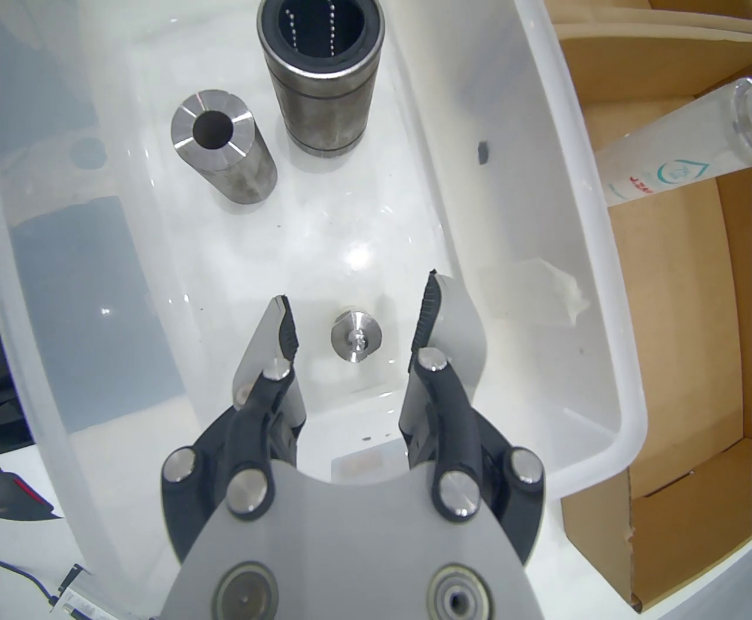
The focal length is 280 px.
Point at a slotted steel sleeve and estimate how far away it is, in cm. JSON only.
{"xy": [224, 155], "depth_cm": 12.6}
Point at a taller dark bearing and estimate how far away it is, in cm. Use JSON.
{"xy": [322, 80], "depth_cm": 10.9}
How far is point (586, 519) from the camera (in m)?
0.175
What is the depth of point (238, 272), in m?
0.179
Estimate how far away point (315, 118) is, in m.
0.135
